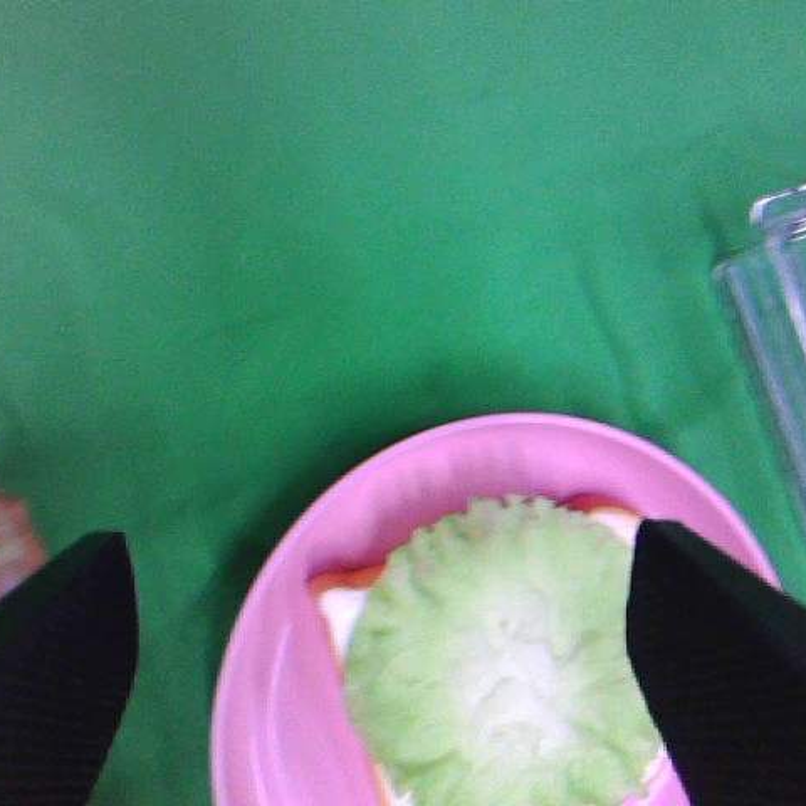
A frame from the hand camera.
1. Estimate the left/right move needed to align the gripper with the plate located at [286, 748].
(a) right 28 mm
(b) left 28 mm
(b) left 28 mm
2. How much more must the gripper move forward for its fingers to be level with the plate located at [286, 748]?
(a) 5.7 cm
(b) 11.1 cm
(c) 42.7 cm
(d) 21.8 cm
(b) 11.1 cm
